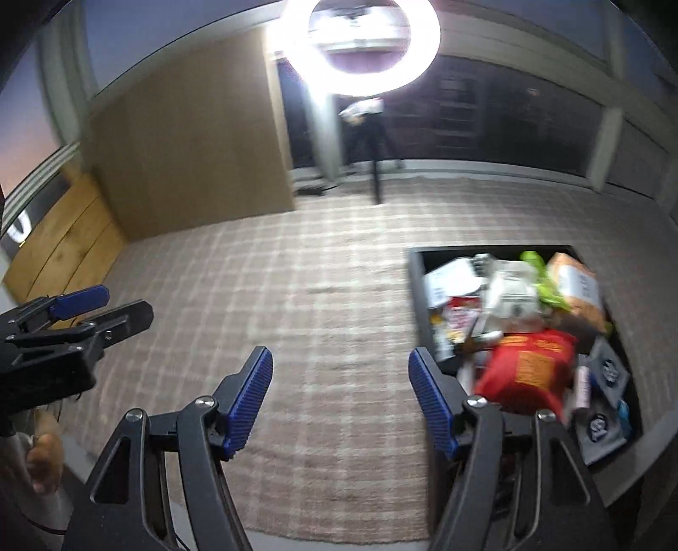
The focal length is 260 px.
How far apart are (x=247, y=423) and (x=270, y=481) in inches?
8.92

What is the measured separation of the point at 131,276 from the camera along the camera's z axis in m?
0.480

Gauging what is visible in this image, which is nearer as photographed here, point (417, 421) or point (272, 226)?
point (417, 421)

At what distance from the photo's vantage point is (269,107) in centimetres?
39.1

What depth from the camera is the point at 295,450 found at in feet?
0.807

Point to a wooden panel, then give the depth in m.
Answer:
(191, 144), 0.425 m

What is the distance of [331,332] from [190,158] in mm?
464

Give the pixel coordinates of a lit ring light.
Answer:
(360, 47)

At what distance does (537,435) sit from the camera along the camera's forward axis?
51mm

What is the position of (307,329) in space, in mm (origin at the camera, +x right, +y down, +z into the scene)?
(-43, 61, 346)

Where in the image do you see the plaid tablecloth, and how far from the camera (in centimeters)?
(322,297), 37.7 centimeters

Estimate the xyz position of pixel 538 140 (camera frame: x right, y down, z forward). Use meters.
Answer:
(0.551, -0.400, 0.480)

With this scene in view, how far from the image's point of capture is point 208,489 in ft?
0.128

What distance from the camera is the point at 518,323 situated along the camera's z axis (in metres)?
0.230

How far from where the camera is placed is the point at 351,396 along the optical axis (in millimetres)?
282

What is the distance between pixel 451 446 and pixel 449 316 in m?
0.235

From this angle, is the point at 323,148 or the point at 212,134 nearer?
the point at 212,134

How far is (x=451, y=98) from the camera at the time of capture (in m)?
0.454

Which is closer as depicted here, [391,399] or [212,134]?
[391,399]

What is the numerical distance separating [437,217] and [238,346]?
1.344 ft
